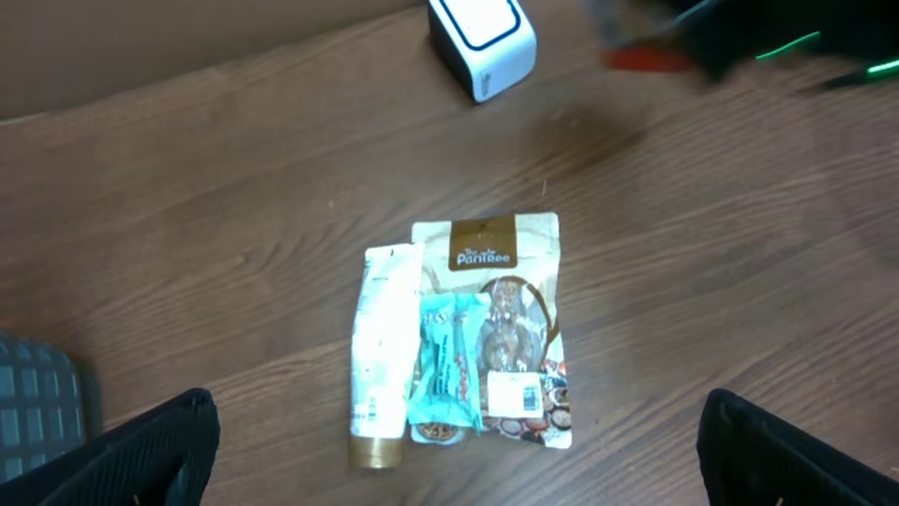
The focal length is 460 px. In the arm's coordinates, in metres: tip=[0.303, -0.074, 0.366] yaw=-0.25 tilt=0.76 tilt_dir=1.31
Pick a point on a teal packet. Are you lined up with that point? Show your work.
Teal packet: pixel (444, 402)
Spot straight below the gripper: (443, 402)
Gap right in the image: about 0.001 m
Gap up in the image: about -0.001 m
Image right, in the arm's axes = (cos(yaw), sin(yaw)) = (cos(-0.25), sin(-0.25)) = (0.969, -0.247)
Image up, in the arm's axes = (-sin(yaw), cos(yaw)) = (0.247, 0.969)
Move = gap right * image right + gap up * image up = 0.001 * (0.969, -0.247) + (-0.001) * (0.247, 0.969) = (0.001, -0.001) m
Goal = tip + move = (0.303, -0.074) + (0.001, -0.001) = (0.304, -0.075) m
Distance to move = sqrt(0.001^2 + (-0.001)^2) = 0.001 m
Lined up (within 0.02 m)? 0.001 < 0.02, so yes
